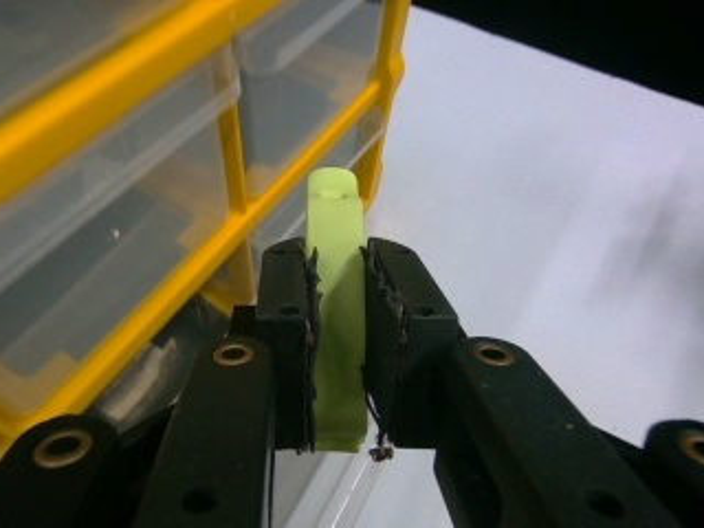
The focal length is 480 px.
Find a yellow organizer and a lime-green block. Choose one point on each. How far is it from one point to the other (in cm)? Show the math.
Yellow organizer: pixel (51, 199), depth ≈ 11.5 cm
Lime-green block: pixel (333, 203), depth ≈ 9.5 cm
Gap in the image plane ≈ 6.6 cm
Depth gap = 11.5 - 9.5 = 2.0 cm
Distance = √(gap in the image plane² + depth gap²) = √(6.6² + 2.0²) = 6.9 cm
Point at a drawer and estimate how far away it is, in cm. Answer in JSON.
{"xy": [289, 58], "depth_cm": 16.2}
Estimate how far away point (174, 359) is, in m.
0.29
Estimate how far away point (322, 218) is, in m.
0.09
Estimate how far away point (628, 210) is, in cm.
37.4
